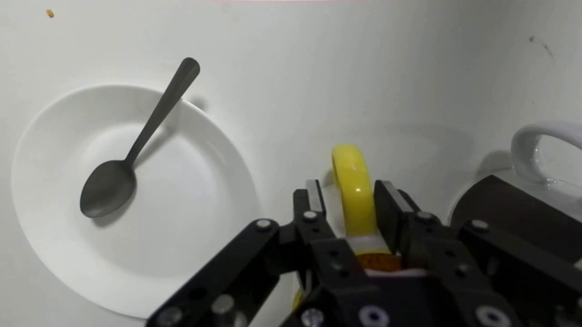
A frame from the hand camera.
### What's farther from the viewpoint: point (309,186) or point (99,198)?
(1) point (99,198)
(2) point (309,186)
1

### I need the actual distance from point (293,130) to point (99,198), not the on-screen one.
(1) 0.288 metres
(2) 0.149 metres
2

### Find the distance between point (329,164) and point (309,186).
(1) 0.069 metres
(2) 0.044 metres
1

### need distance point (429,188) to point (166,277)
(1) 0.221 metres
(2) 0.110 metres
1

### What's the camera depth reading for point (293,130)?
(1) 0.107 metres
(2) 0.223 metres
2

